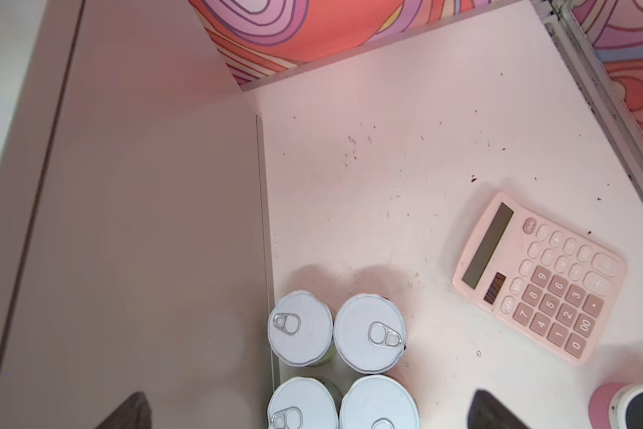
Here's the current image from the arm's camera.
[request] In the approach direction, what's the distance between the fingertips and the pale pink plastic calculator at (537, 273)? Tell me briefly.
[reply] 23.8 cm or so.
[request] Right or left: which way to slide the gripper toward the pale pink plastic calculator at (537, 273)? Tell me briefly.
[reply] Right, that's it.
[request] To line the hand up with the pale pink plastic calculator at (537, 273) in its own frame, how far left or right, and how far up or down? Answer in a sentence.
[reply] You'd move 25.4 cm to the right and 13.1 cm down.
